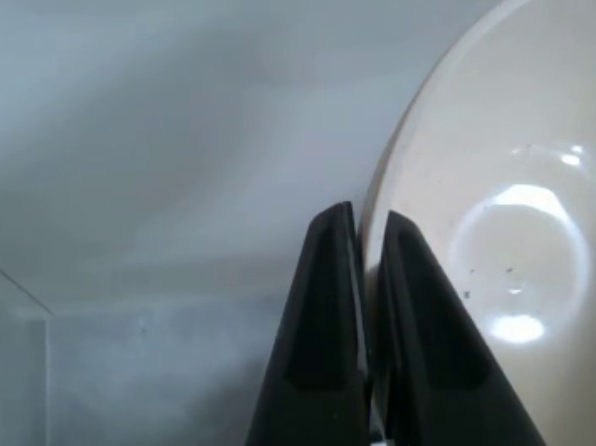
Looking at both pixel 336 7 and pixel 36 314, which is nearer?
pixel 336 7

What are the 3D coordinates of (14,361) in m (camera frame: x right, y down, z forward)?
(-0.336, 0.165, 0.655)

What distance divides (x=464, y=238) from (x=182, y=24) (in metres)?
0.167

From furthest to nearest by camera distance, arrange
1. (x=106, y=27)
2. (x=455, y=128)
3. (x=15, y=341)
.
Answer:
1. (x=15, y=341)
2. (x=106, y=27)
3. (x=455, y=128)

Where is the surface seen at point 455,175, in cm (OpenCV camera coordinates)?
(4.3, -1.3, 14.9)

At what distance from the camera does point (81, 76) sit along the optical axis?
0.909 feet

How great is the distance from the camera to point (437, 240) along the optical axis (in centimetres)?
15.5

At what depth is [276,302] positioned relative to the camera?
864 mm

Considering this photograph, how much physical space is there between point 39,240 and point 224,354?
0.406 meters

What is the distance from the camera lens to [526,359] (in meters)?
0.159

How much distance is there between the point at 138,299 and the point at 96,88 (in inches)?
18.15

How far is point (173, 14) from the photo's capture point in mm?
246

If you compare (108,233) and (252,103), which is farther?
(108,233)

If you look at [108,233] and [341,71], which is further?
[108,233]

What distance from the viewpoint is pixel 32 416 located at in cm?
70.1

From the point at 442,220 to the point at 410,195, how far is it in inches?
0.66

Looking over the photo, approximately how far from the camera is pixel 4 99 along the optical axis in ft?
0.936

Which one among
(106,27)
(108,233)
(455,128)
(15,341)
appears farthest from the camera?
(15,341)

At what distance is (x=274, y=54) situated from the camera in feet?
0.933

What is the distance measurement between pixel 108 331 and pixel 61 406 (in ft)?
0.386

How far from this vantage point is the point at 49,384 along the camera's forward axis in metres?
0.760

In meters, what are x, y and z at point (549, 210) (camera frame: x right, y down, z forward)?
(0.076, -0.004, 0.162)

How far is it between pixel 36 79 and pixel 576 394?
26.9cm
